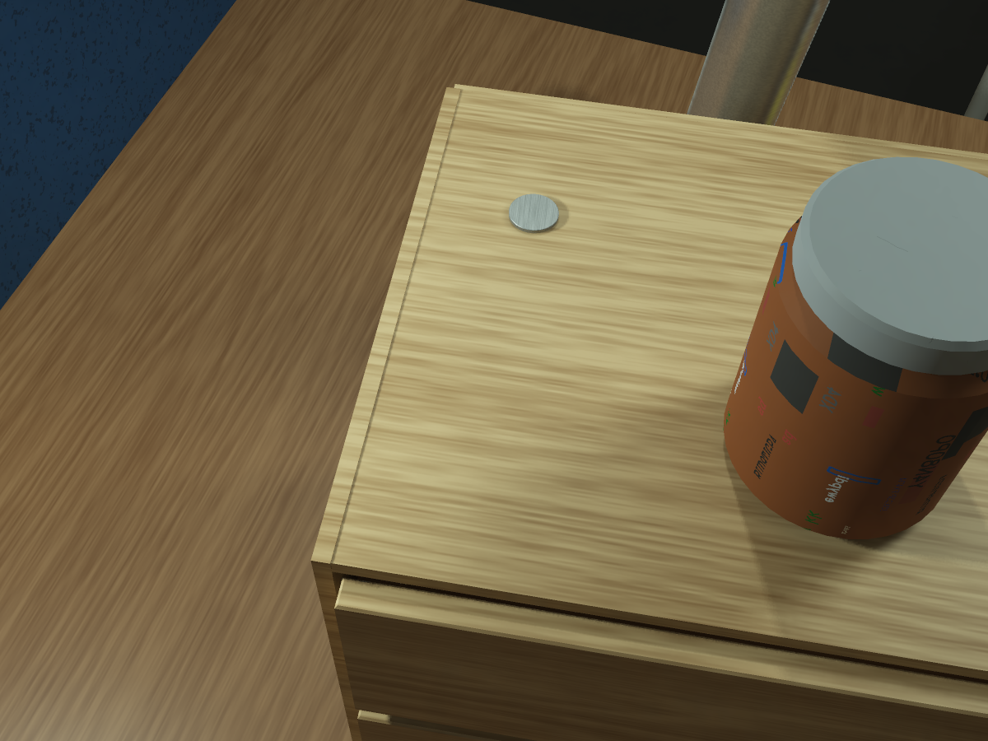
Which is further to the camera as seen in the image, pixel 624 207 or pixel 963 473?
pixel 624 207

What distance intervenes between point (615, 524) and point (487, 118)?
21.4 cm

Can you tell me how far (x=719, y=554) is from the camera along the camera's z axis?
15.76 inches

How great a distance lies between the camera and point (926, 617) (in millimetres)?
388

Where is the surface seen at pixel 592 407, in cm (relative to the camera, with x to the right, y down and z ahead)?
(3.7, 1.4, 43.5)

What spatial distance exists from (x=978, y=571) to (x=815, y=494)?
0.069 meters

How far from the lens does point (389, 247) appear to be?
93.7 cm

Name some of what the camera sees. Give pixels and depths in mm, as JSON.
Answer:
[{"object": "coin", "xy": [533, 213], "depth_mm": 490}]

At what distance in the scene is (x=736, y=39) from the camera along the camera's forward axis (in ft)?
2.009

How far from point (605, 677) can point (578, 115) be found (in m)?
0.258

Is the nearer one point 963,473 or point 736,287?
point 963,473

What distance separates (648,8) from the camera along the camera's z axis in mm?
2270

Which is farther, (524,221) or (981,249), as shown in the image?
(524,221)

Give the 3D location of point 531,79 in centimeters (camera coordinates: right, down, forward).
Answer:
(3.5, -26.9, 106.2)

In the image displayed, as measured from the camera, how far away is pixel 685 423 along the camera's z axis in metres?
0.432

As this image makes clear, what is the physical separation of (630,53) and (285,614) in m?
0.629

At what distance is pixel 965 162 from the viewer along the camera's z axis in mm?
518

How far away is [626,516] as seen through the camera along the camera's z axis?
408 mm
